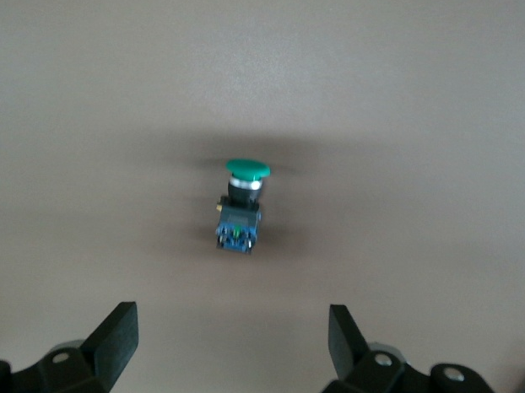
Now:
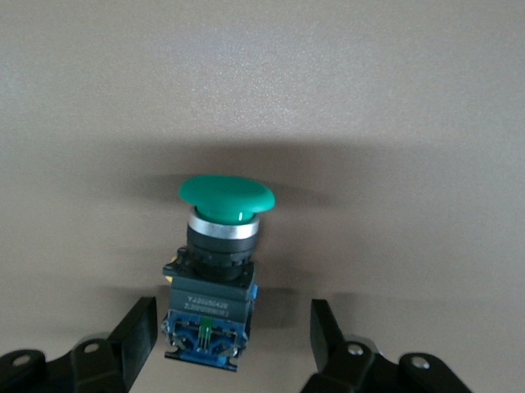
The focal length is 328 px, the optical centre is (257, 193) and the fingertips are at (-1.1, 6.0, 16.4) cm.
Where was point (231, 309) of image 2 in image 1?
[249, 222]
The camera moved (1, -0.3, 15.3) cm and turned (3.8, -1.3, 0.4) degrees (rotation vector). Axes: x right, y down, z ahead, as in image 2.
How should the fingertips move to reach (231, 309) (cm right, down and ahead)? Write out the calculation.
In image 1: (249, 222)
Lens distortion: small
Corrected for the turn = (249, 222) rotated by (-3.8, 1.3, -0.4) degrees = (257, 244)
Disparity in y = 244 - 309 = -65 px
Pixels from centre = 244 - 193 = 51 px
Depth = (focal length · move down - pixels from centre · move ahead) / disparity = (328 · (-0.3) - 51 · 15.3) / (-65) = (-98.4 - 780.3) / (-65) = -878.7 / (-65) = 13.5 cm
Right of the camera = (x - centre x) · depth / focal length = (231 - 257) · 13.5 / 328 = -1.1 cm
Down from the camera = (y - centre y) · depth / focal length = (309 - 193) · 13.5 / 328 = 4.8 cm
Offset = (right, down, depth) - fingertips = (-1.1, 4.8, 13.5) - (-1.1, 6.0, 16.4) = (0.0, -1.2, -2.9) cm
Is that point where the fingertips would close? maybe
